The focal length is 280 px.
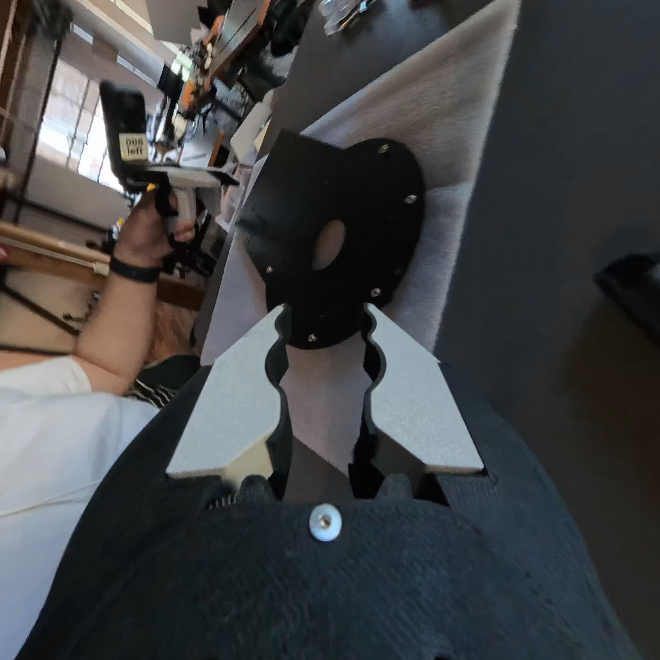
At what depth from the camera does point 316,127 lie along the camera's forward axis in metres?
0.274

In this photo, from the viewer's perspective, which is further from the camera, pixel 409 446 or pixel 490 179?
pixel 490 179

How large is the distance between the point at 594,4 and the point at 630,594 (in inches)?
9.02

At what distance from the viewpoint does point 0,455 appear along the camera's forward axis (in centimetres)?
25.2

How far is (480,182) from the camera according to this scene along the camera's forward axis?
0.471 ft

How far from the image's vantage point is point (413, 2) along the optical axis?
21.5 centimetres

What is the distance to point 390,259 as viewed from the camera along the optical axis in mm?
160

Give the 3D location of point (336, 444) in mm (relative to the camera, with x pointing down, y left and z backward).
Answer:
(71, -4, -172)

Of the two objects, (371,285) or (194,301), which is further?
(194,301)

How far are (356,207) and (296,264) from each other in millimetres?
68

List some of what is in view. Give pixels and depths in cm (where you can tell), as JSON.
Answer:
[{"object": "window", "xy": [71, 118]}, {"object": "pale foam sheet", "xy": [410, 107], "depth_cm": 18.8}, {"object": "forearm", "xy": [114, 321], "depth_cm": 43.1}]

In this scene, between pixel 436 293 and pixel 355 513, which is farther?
pixel 436 293

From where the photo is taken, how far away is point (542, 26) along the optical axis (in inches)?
5.44

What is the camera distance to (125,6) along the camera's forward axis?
16.036 feet

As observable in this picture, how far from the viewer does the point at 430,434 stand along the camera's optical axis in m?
0.070

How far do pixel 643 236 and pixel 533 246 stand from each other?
3.2cm

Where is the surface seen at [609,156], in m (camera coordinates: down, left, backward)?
(-0.068, -0.109, -0.108)

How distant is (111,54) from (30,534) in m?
7.700
